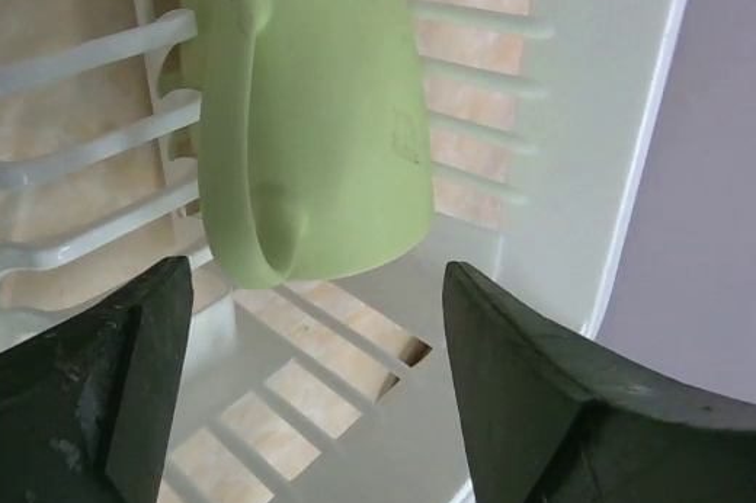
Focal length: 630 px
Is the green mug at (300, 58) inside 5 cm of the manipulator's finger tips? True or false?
false
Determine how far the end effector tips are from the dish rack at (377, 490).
approximately 7.8 cm
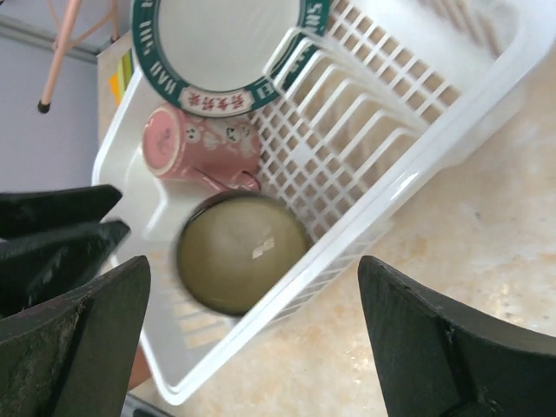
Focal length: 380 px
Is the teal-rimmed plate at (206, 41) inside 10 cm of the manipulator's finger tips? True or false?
false
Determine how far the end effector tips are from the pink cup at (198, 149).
approximately 27.3 cm
